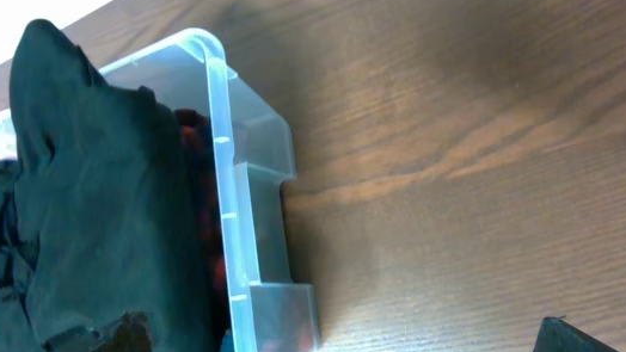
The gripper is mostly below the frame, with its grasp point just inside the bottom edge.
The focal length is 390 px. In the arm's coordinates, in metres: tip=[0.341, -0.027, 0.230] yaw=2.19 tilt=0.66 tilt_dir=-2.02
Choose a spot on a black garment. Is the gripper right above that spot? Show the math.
Black garment: at (90, 205)
Going straight down, the gripper lands at: (447, 285)
Error right in the image ≈ -0.195 m
Error up in the image ≈ 0.053 m
Image right, in the arm's axes = (cos(yaw), sin(yaw)) = (cos(2.19), sin(2.19)) = (-0.580, 0.814)
Image up, in the arm's axes = (-sin(yaw), cos(yaw)) = (-0.814, -0.580)
Move = error right × image right + error up × image up = -0.195 × (-0.580, 0.814) + 0.053 × (-0.814, -0.580) = (0.070, -0.189) m
Target = tip + move = (0.341, -0.027) + (0.070, -0.189) = (0.411, -0.216) m
Distance to move = √(0.070² + (-0.189)²) = 0.202 m
Lined up (within 0.02 m)? 0.202 ≥ 0.02, so no
